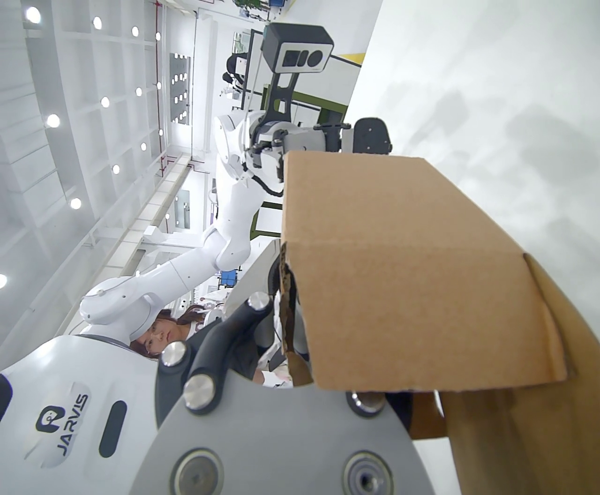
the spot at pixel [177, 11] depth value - 5.188 metres
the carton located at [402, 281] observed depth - 0.061 metres
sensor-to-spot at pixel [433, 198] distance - 0.093 metres
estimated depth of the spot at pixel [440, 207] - 0.087 metres
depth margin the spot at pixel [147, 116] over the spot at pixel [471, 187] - 5.426 metres
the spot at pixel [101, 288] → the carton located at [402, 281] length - 0.607 metres
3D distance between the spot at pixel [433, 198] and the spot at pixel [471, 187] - 0.205 metres
